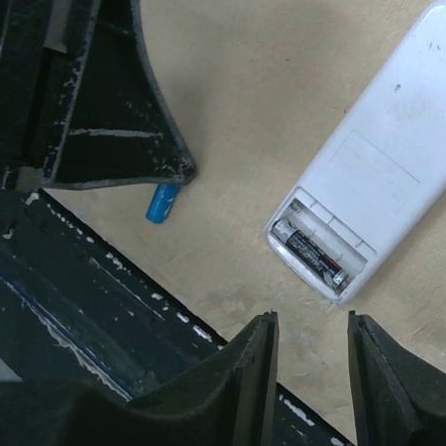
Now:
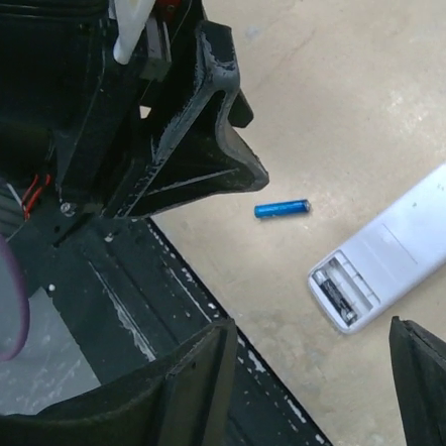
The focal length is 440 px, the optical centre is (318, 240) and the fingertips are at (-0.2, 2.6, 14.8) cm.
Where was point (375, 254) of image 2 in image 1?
[353, 181]
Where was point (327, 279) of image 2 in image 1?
[294, 231]
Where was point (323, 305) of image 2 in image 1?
[296, 270]
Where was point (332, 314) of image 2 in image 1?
[311, 281]
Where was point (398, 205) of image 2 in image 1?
[371, 94]
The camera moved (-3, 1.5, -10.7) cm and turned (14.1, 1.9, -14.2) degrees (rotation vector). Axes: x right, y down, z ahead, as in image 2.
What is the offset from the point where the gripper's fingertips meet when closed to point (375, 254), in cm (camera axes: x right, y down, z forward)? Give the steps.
In image 1: (353, 181)
Lens distortion: small
Corrected for the turn = (353, 181) rotated by (-14.1, -1.9, 14.2) degrees = (338, 297)
Parallax in y = 297 − 254 = 43 px
Pixels from centre = 297 − 240 = 57 px
Depth = (focal length × move down − pixels from centre × move ahead) ÷ parallax = (440 × 1.5 − 57 × (-10.7)) ÷ 43 = (660 − (-609.9)) ÷ 43 = 1269.9 ÷ 43 = 29.5 cm
Right of the camera = (x − centre x) × depth ÷ focal length = (375 − 318) × 29.5 ÷ 440 = 3.8 cm
Down from the camera = (y − centre y) × depth ÷ focal length = (254 − 240) × 29.5 ÷ 440 = 0.9 cm
From the fingertips = (right, down, depth) − fingertips = (3.8, 0.9, 29.5) − (-0.2, 2.6, 14.8) = (4.0, -1.7, 14.7) cm
Would the fingertips close on that exact spot? no
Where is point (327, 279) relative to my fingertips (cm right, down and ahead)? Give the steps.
In image 1: (294, 231)
Lens distortion: small
Corrected for the turn = (294, 231) rotated by (-14.1, -1.9, 14.2) degrees = (268, 332)
Parallax in x = 268 − 327 = -59 px
Pixels from centre = 268 − 318 = -50 px
Depth = (focal length × move right − pixels from centre × move ahead) ÷ parallax = (440 × (-3) − (-50) × (-10.7)) ÷ (-59) = (-1320 − 535) ÷ (-59) = -1855 ÷ (-59) = 31.4 cm
Right of the camera = (x − centre x) × depth ÷ focal length = (327 − 318) × 31.4 ÷ 440 = 0.6 cm
Down from the camera = (y − centre y) × depth ÷ focal length = (279 − 240) × 31.4 ÷ 440 = 2.8 cm
From the fingertips = (right, down, depth) − fingertips = (0.6, 2.8, 31.4) − (-0.2, 2.6, 14.8) = (0.8, 0.2, 16.6) cm
Would the fingertips close on that exact spot? no
